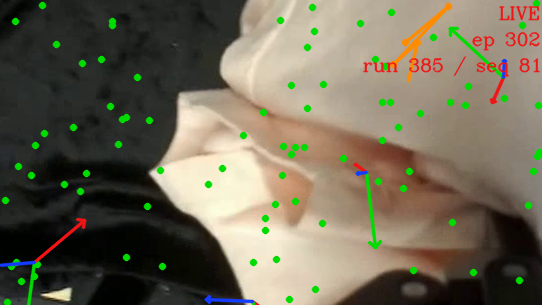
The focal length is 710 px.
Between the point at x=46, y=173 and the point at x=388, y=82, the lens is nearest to the point at x=388, y=82.
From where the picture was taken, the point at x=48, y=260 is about 454mm away.
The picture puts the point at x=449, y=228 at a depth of 150mm.
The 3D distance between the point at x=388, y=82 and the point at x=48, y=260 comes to 342mm.
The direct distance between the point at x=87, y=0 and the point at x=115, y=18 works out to 17mm.
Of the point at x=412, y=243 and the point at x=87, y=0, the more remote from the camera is the point at x=87, y=0.
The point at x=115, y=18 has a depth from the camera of 402mm.
